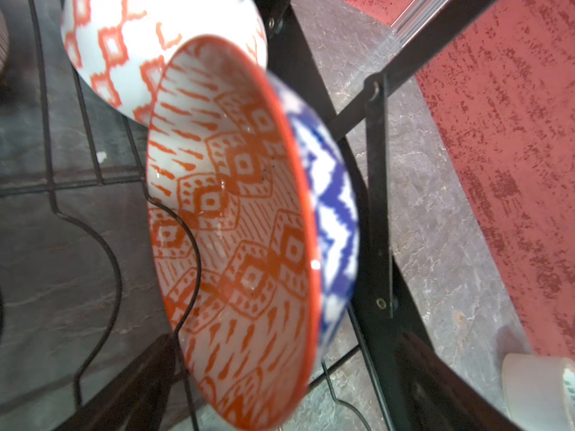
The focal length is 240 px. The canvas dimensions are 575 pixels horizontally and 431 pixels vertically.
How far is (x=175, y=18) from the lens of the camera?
0.105 metres

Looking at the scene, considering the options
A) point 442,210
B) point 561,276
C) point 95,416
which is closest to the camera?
point 95,416

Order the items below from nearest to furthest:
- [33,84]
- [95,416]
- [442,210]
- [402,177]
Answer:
[95,416]
[33,84]
[402,177]
[442,210]

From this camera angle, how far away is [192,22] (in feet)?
0.355

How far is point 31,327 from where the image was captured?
0.341 ft

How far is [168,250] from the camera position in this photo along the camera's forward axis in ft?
0.416

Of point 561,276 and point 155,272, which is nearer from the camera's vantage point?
point 155,272

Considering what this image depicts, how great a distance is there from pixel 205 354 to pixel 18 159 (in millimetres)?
129

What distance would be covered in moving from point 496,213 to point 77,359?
527mm

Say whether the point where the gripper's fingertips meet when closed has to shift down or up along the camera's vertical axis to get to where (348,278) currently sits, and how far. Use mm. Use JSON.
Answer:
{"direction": "up", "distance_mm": 34}

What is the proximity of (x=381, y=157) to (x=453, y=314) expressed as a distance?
0.755 ft

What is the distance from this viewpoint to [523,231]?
37.5 cm

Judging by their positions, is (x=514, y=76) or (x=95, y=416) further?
(x=514, y=76)

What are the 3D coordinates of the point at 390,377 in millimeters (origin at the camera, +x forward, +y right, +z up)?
(147, 61, -90)

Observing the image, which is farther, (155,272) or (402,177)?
(402,177)

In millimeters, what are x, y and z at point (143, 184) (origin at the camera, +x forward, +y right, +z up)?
(140, -84, 17)

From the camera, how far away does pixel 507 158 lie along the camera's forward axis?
0.383 metres

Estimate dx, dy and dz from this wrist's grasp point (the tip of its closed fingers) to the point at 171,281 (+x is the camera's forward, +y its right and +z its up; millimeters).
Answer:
(28, -56, 17)

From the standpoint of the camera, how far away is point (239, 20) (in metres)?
0.125

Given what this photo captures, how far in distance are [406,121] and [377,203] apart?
287 mm

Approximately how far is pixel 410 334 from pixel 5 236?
176 mm

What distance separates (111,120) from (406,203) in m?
0.286

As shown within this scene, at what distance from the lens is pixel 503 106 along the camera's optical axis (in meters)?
0.381

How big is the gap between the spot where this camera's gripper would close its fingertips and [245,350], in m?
0.015

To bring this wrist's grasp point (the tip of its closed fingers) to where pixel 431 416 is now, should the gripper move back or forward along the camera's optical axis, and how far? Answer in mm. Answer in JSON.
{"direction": "back", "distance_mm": 22}

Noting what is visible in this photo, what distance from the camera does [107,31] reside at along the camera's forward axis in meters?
0.100

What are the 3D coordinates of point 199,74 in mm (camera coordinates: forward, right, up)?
(81, -30, 45)
